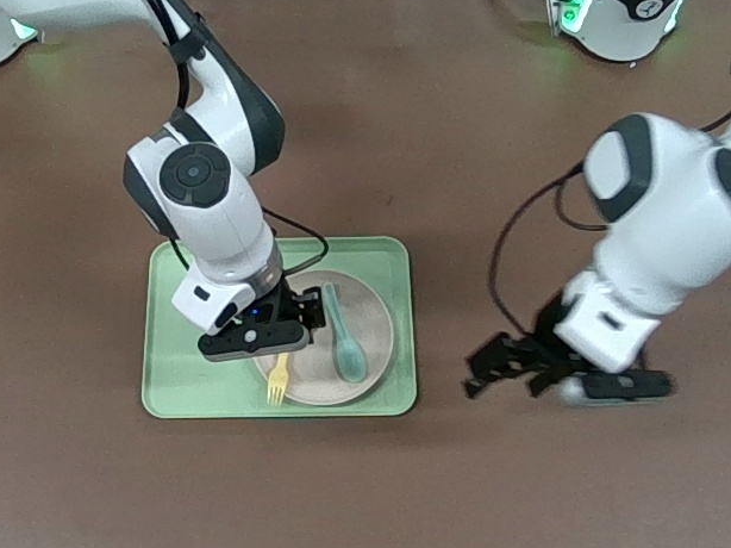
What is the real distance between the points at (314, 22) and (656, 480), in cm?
88.0
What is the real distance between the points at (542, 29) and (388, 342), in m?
0.620
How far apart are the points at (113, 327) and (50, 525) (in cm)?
28.6
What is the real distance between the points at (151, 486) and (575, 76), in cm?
92.4
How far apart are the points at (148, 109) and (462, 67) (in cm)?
52.0
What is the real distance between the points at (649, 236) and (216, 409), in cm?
62.9
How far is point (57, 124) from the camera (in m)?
1.262
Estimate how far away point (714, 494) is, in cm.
104.0
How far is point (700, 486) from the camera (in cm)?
104.4
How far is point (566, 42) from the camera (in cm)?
130.1
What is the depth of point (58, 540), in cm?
103.8
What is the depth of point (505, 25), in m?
1.322
